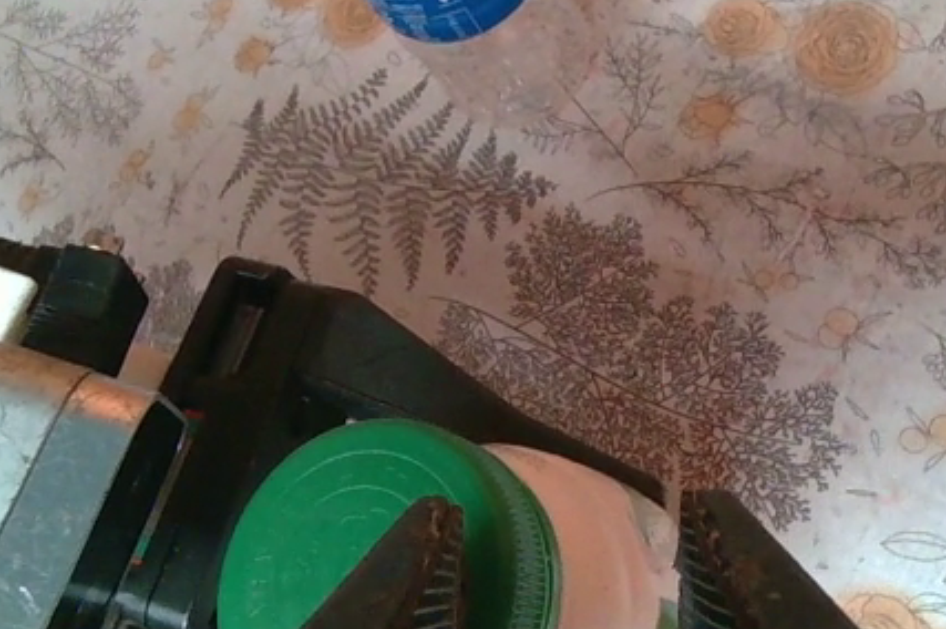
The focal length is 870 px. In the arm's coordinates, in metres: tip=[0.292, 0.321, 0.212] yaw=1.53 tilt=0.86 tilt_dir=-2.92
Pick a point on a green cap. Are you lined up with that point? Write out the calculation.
Green cap: pixel (315, 539)
Where the gripper would land, going straight down: (756, 553)
Error right in the picture ≈ -0.031 m
Error up in the picture ≈ 0.001 m
Picture right, in the arm's axes = (cos(yaw), sin(yaw)) = (cos(1.53), sin(1.53)) = (0.041, 0.999)
Picture up, in the arm's axes = (-sin(yaw), cos(yaw)) = (-0.999, 0.041)
Move = error right × picture right + error up × picture up = -0.031 × (0.041, 0.999) + 0.001 × (-0.999, 0.041) = (-0.002, -0.031) m
Goal = tip + move = (0.292, 0.321) + (-0.002, -0.031) = (0.290, 0.290) m
Length of the move = √((-0.002)² + (-0.031)²) = 0.031 m
Lined up (within 0.02 m)? 0.031 ≥ 0.02, so no
